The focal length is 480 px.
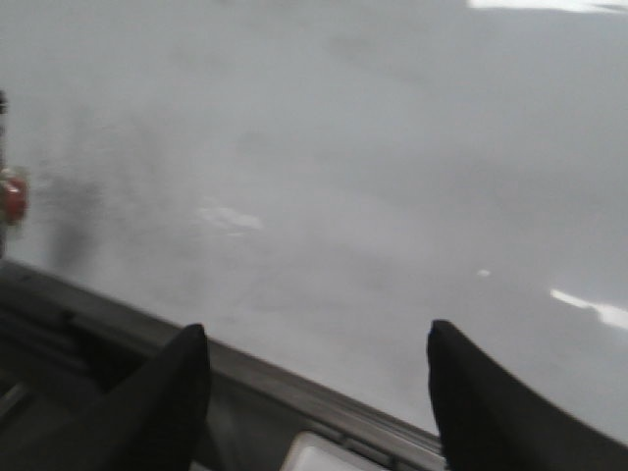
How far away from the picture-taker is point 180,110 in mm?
328

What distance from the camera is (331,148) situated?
28.6 centimetres

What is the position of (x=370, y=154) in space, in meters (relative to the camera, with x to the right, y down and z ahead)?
(0.030, -0.041, 0.276)

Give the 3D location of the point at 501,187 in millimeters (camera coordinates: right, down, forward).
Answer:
(94, -19, 248)

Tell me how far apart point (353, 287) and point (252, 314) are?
0.070 metres

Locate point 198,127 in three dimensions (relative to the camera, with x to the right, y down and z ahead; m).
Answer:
(-0.080, -0.066, 0.322)

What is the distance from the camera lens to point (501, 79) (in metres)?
0.250

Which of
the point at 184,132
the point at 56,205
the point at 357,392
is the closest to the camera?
the point at 357,392

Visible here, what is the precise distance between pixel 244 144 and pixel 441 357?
0.230 m

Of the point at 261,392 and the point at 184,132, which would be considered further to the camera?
the point at 184,132

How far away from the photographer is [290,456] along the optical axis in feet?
1.345

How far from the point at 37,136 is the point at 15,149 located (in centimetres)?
2.7

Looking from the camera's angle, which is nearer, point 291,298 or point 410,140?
point 410,140

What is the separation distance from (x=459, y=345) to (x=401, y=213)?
0.170 m

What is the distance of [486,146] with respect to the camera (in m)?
0.252

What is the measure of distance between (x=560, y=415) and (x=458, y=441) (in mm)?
25

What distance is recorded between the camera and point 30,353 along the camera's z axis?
0.619 meters

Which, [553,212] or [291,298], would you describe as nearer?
[553,212]

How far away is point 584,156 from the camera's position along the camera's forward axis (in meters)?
0.234

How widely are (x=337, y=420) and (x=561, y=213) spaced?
0.537 ft

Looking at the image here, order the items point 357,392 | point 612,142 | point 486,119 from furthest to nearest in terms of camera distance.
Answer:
point 357,392
point 486,119
point 612,142

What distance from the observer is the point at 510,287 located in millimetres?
245

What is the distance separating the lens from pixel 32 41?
0.381 m
